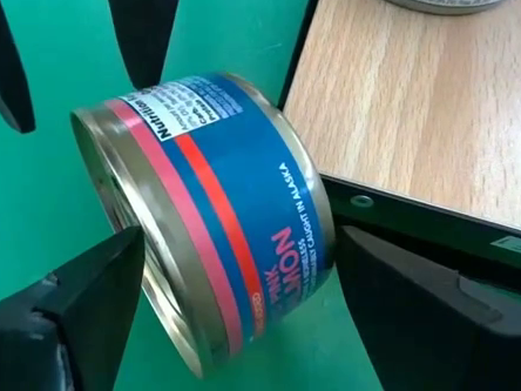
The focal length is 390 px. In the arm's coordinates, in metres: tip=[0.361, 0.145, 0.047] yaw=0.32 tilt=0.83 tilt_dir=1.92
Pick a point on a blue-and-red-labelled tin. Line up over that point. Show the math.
Blue-and-red-labelled tin: pixel (201, 168)
Where the gripper would land: (243, 245)
Offset right in the picture: about -0.011 m
Offset up in the picture: about 0.009 m
Picture right, in the arm's axes = (cos(yaw), sin(yaw)) = (cos(0.32), sin(0.32)) = (0.949, 0.315)
Picture up, in the arm's axes = (-sin(yaw), cos(yaw)) = (-0.315, 0.949)
Move = offset right * picture right + offset up * picture up = -0.011 * (0.949, 0.315) + 0.009 * (-0.315, 0.949) = (-0.013, 0.005) m
Goal = tip + move = (0.361, 0.145) + (-0.013, 0.005) = (0.348, 0.150) m
Length of the move = sqrt((-0.013)^2 + 0.005^2) = 0.014 m
Lined up to begin with (within 0.02 m)? 0.014 < 0.02, so yes
